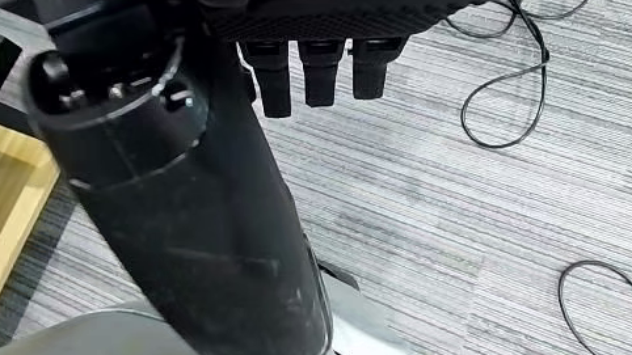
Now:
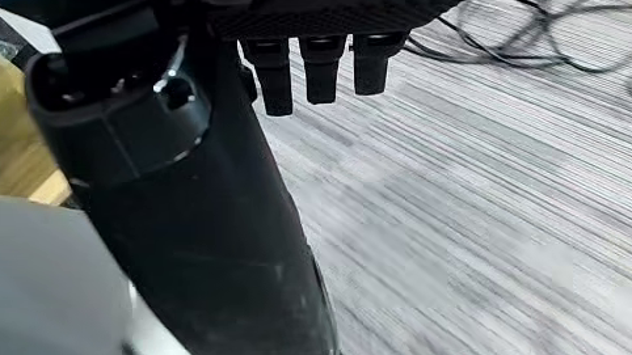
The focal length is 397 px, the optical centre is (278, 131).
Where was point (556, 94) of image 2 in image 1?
hidden
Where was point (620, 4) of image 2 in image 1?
out of view
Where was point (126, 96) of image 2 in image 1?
on the gripper
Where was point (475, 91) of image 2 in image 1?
hidden
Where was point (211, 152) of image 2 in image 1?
on the gripper
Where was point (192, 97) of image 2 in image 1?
on the gripper
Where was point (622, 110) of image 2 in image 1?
hidden
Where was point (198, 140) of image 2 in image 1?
on the gripper
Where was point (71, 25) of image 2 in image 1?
on the gripper
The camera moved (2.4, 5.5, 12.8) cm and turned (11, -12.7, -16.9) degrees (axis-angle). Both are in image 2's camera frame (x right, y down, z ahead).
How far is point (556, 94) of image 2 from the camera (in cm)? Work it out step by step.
Same point in image 1: hidden, so can't triangulate
Depth ≈ 50.3 cm
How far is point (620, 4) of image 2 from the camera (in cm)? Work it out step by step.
Same point in image 1: out of view, so can't triangulate
Depth ≈ 54.7 cm
